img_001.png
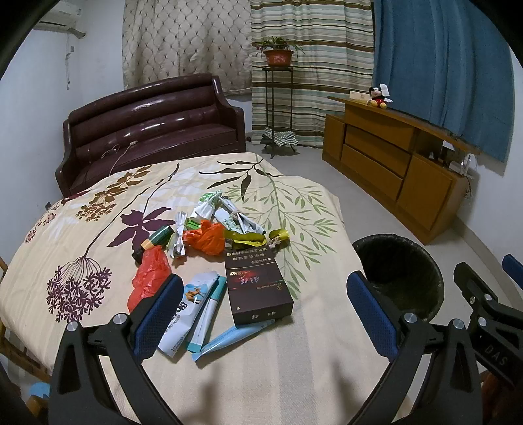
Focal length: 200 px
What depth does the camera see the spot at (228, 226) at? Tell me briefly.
Around 27.9 centimeters.
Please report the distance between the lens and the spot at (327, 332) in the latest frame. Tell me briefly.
Approximately 16.7 centimeters.
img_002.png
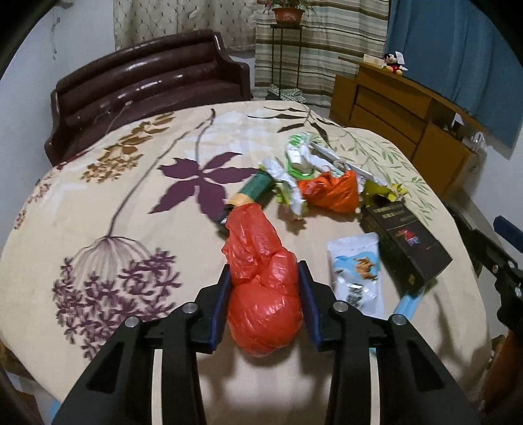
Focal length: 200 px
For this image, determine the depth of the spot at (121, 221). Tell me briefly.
The spot at (121, 221) sits about 17.5 centimeters away.
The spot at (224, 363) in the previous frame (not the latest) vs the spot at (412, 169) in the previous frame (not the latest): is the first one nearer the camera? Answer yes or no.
Yes
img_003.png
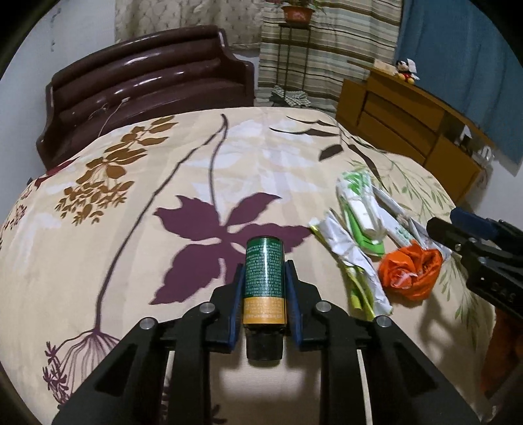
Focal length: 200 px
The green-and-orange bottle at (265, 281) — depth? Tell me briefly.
Looks like 10.0 centimeters.
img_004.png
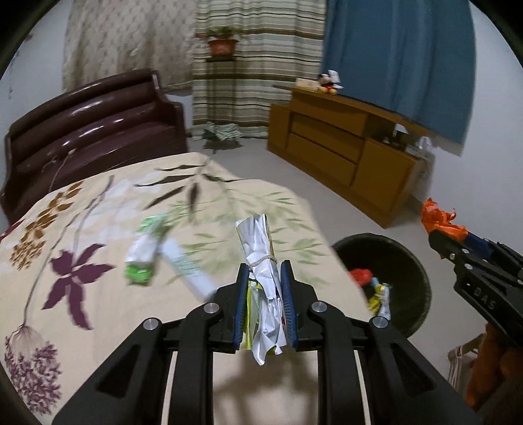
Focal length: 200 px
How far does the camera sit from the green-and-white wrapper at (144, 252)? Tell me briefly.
About 17.6 centimeters.
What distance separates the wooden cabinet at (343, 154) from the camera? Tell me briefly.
Roughly 123.7 centimeters.
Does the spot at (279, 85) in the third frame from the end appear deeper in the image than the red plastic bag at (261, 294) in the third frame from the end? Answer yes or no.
Yes
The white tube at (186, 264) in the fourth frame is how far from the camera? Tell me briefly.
Roughly 18.7 centimeters from the viewpoint.
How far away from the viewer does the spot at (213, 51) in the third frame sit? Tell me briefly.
Roughly 145.6 centimeters.
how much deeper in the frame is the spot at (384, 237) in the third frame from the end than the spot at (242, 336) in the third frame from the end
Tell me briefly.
It's 5.9 centimeters deeper.
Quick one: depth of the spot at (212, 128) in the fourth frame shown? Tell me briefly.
181.1 centimeters, roughly.
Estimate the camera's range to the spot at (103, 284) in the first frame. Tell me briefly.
Approximately 19.9 centimeters.
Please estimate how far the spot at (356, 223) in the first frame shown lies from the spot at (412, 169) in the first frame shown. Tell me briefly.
~52.3 centimeters
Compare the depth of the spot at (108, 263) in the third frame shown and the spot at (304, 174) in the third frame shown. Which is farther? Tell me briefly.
It would be the spot at (304, 174) in the third frame shown.
